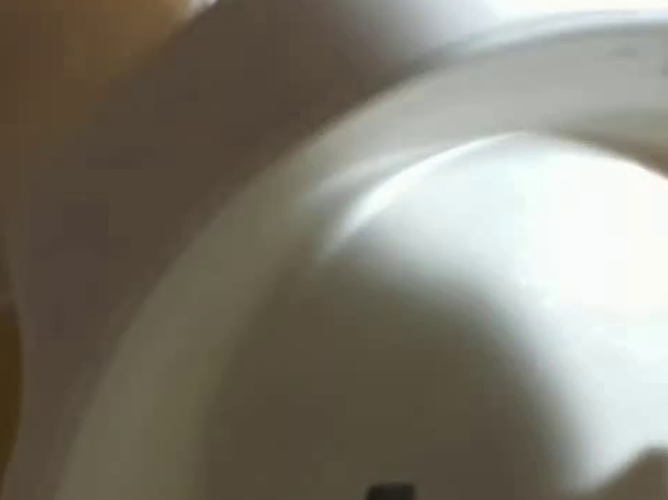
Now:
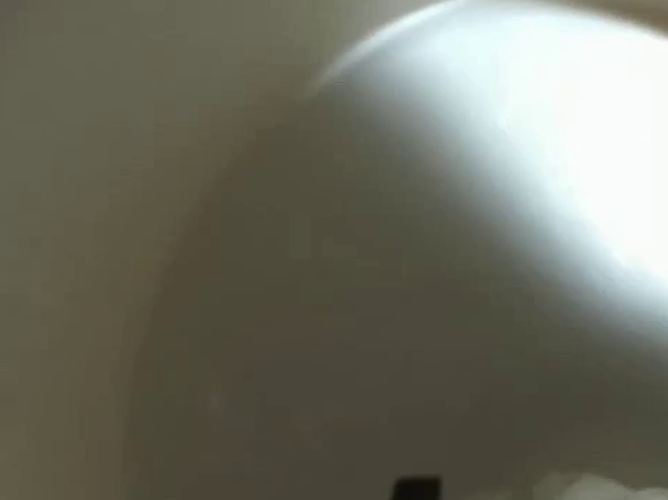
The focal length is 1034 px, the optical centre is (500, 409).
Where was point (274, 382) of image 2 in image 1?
[320, 435]
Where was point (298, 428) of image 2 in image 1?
[337, 474]
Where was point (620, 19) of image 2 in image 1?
[626, 160]
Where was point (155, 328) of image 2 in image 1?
[225, 386]
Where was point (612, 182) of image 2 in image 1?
[608, 289]
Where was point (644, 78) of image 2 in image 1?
[640, 208]
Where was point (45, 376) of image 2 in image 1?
[151, 431]
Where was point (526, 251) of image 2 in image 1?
[535, 340]
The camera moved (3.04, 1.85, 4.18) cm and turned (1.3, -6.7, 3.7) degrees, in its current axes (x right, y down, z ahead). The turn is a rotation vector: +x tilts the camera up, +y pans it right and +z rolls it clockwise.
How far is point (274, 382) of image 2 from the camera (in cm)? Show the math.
Match in image 1: (320, 435)
Lens distortion: small
Corrected for the turn = (320, 435) rotated by (-1.3, 6.7, -3.7) degrees = (445, 466)
Disparity in x = 445 − 274 = 171 px
Pixels from centre = 445 − 500 = -55 px
Depth = (focal length × move right − pixels from centre × move ahead) / disparity = (1034 × 3.04 − (-55) × 4.18) / 171 = (3143.36 − (-229.9)) / 171 = 3373.26 / 171 = 19.7 cm
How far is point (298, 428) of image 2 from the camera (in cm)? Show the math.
Match in image 1: (337, 474)
Lens distortion: small
Corrected for the turn = (337, 474) rotated by (-1.3, 6.7, -3.7) degrees = (464, 503)
Disparity in x = 464 − 298 = 166 px
Pixels from centre = 464 − 500 = -36 px
Depth = (focal length × move right − pixels from centre × move ahead) / disparity = (1034 × 3.04 − (-36) × 4.18) / 166 = (3143.36 − (-150.48)) / 166 = 3293.84 / 166 = 19.8 cm
